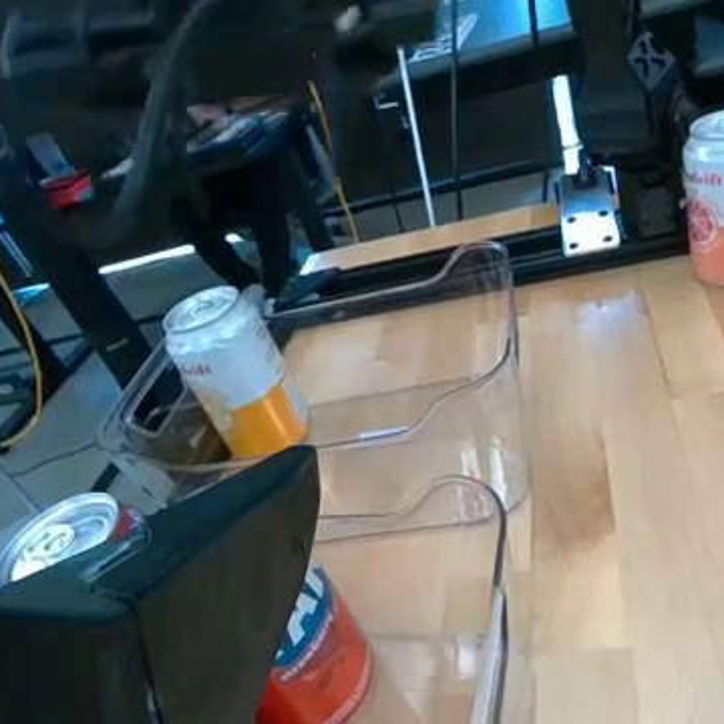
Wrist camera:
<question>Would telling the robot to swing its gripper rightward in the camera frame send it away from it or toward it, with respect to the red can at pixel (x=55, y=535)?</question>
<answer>Away from it.</answer>
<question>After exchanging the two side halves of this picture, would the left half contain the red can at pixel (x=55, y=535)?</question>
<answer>No.</answer>
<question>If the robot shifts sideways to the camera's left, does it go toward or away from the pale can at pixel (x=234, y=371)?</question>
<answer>Toward.</answer>
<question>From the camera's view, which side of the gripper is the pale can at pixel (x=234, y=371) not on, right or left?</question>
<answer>Right.</answer>
